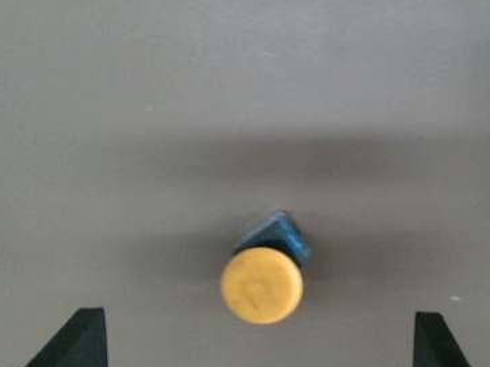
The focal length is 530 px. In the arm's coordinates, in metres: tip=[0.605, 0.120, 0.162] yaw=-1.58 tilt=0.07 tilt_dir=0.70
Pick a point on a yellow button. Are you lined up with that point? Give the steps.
Yellow button: pixel (261, 282)
Spot straight below the gripper: (292, 211)
Offset right in the image ≈ -0.011 m
Offset up in the image ≈ -0.017 m
Image right, in the arm's axes = (cos(yaw), sin(yaw)) = (cos(-1.58), sin(-1.58)) = (-0.009, -1.000)
Image up, in the arm's axes = (-sin(yaw), cos(yaw)) = (1.000, -0.009)
Move = offset right × image right + offset up × image up = -0.011 × (-0.009, -1.000) + (-0.017) × (1.000, -0.009) = (-0.017, 0.011) m
Goal = tip + move = (0.605, 0.120) + (-0.017, 0.011) = (0.588, 0.131) m
Distance to move = √((-0.017)² + 0.011²) = 0.02025 m
Lined up (within 0.02 m)? 0.02025 ≥ 0.02, so no
